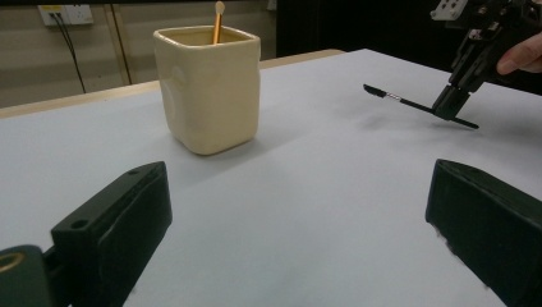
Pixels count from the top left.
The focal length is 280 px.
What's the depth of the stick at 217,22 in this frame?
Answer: Approximately 0.293 m
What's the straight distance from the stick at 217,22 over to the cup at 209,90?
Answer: Approximately 0.099 m
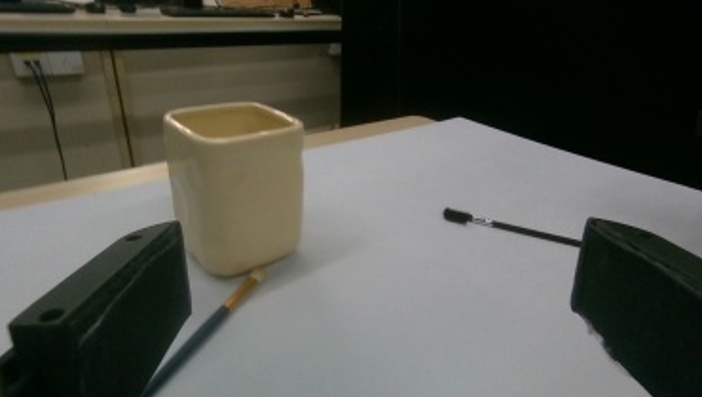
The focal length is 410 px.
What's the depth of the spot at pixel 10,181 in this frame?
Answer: Approximately 1.227 m
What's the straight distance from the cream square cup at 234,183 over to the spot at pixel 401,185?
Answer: Approximately 0.254 m
